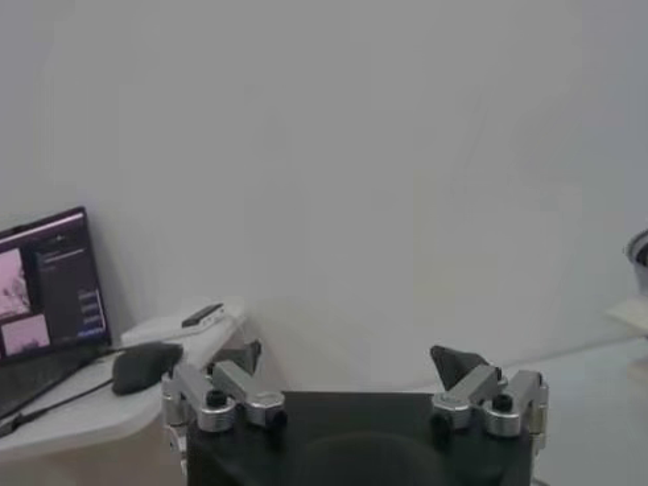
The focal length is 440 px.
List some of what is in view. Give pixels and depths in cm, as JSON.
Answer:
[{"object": "laptop", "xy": [16, 297], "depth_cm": 81.0}]

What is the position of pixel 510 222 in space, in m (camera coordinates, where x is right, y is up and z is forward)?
(0.286, 0.031, 0.661)

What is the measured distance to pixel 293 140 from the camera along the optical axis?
704 mm

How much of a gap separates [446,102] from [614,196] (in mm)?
283

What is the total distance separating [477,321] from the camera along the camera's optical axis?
693mm

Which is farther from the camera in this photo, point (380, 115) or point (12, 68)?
point (12, 68)

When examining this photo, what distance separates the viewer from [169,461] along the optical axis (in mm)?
840

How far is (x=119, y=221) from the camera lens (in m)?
0.785

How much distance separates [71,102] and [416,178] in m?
0.615

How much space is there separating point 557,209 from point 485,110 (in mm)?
185

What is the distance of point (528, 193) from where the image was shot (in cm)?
65.0

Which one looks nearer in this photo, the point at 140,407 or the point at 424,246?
the point at 140,407

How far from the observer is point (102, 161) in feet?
2.541

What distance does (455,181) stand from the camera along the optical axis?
26.22 inches

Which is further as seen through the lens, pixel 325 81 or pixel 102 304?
pixel 102 304

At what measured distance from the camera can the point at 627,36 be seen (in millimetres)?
593

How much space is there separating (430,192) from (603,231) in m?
0.263

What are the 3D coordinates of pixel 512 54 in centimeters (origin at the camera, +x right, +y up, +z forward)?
(27.5, 27.3, 62.4)
